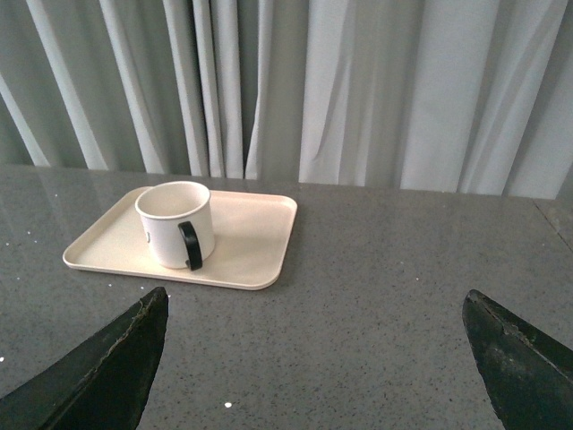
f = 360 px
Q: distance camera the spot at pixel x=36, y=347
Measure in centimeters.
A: It's 37.3 cm away.
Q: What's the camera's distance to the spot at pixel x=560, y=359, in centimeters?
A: The depth is 7.1 cm.
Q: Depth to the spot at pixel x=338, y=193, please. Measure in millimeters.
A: 657 mm, roughly.
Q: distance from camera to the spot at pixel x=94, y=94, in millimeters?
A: It's 675 mm away.
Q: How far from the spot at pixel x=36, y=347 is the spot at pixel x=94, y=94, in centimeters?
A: It comes to 49.1 cm.
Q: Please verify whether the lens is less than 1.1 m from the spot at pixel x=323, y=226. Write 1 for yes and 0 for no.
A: 1
